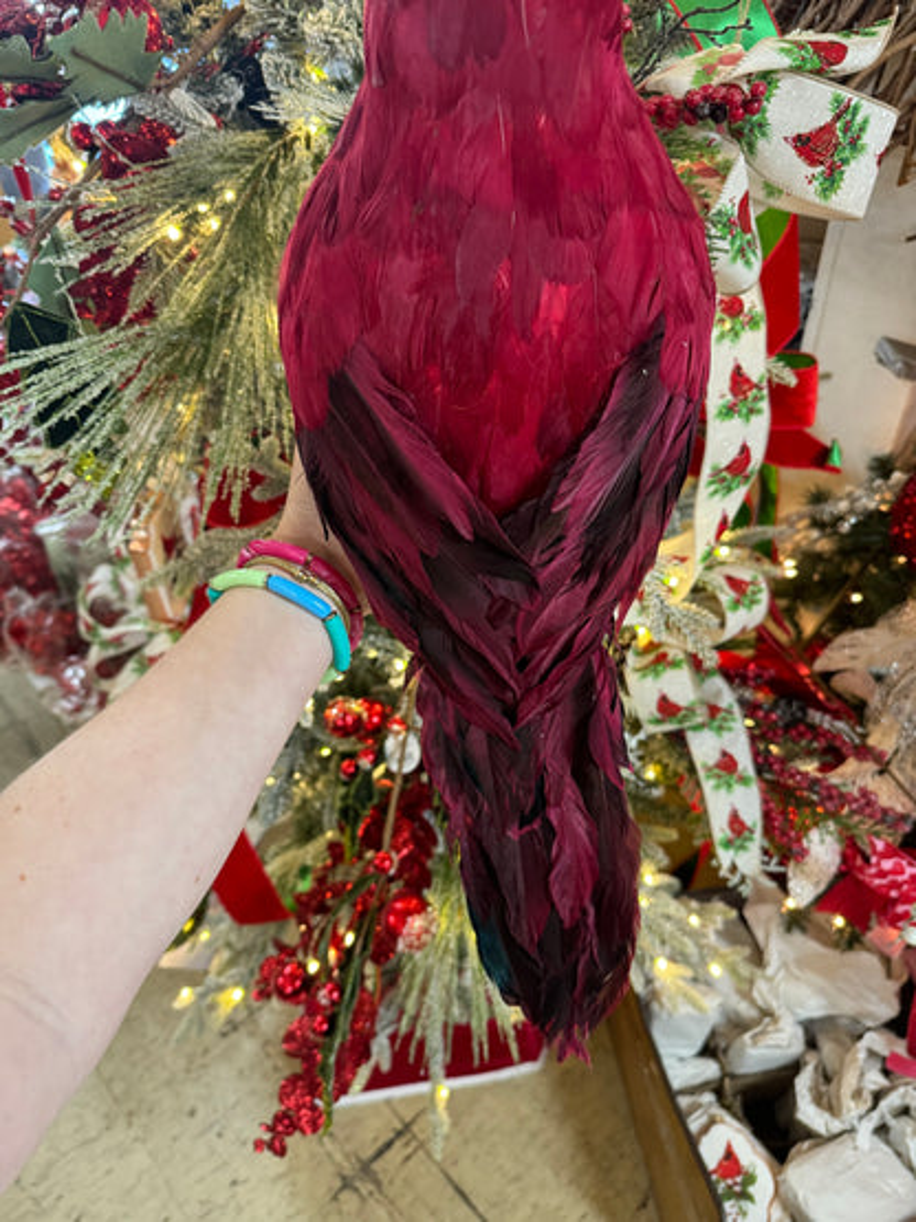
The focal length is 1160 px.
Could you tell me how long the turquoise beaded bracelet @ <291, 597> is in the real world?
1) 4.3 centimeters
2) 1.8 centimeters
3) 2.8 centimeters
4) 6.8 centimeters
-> 4)
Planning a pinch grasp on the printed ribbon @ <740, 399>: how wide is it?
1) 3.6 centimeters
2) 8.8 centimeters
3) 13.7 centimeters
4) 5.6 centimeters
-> 4)
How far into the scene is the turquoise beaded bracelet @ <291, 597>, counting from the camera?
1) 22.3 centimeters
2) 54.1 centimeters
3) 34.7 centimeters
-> 2)
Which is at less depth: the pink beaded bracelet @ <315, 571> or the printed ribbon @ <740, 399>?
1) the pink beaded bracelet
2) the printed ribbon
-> 1)
